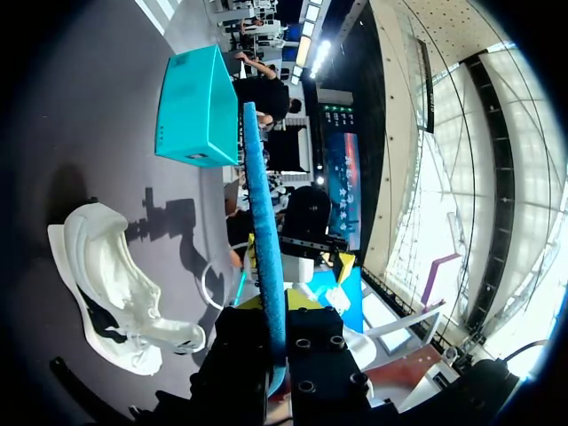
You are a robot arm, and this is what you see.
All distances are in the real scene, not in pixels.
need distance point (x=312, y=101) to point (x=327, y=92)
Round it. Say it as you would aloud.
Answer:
sixty-four centimetres
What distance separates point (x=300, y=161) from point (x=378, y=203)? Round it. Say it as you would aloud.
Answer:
three hundred nine centimetres
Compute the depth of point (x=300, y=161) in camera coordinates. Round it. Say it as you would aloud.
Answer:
six hundred fifty-seven centimetres
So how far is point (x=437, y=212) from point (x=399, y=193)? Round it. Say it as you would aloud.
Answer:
one hundred forty-seven centimetres
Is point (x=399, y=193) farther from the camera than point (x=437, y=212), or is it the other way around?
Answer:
point (x=399, y=193)
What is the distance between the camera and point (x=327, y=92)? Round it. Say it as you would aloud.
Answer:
five hundred fifty-four centimetres
